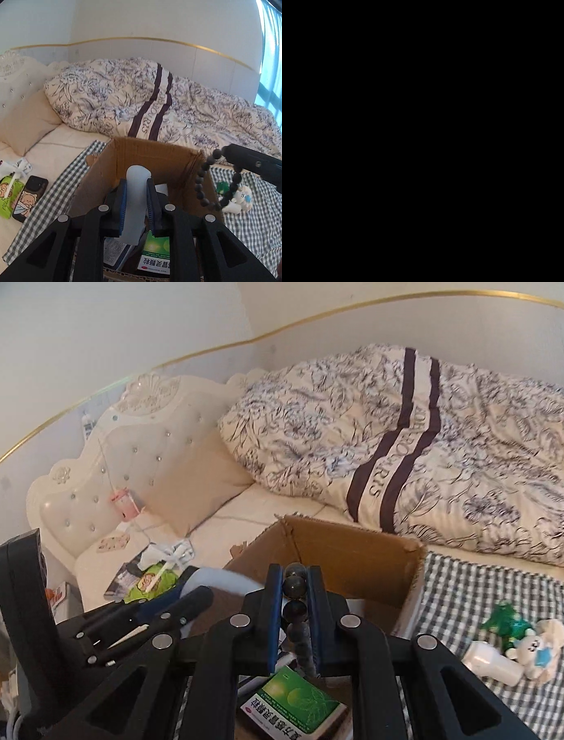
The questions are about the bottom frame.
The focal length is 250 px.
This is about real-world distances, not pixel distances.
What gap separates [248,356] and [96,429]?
101.4 centimetres

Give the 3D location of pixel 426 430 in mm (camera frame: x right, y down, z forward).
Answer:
(387, -215, 572)

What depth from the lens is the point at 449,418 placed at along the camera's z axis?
22.78 inches

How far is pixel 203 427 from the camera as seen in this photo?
46.40 inches

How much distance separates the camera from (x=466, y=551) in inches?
14.58

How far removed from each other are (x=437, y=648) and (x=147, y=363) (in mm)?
1433

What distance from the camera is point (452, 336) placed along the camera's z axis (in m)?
0.665

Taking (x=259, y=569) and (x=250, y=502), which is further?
(x=250, y=502)

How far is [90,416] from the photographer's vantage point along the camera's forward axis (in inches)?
32.83

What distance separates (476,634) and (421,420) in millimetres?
556

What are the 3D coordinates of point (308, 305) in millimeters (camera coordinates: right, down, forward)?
(127, -1098, 1018)

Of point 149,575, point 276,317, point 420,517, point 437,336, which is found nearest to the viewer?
point 420,517

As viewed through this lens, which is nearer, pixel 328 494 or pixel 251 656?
pixel 251 656

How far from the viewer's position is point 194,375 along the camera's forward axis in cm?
117.7

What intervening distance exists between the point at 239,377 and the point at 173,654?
1.523 meters

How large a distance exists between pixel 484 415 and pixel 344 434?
1.433 ft

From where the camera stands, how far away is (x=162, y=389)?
104.0cm

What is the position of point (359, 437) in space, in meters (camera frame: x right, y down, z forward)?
(0.220, -0.211, 0.677)

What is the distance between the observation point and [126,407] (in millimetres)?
931

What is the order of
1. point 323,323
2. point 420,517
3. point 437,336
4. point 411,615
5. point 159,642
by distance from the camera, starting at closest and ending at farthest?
point 159,642 < point 411,615 < point 420,517 < point 437,336 < point 323,323

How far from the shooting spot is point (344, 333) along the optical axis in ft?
3.277

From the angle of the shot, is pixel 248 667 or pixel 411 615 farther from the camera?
pixel 411 615

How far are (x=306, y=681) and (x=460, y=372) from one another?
91.9 cm
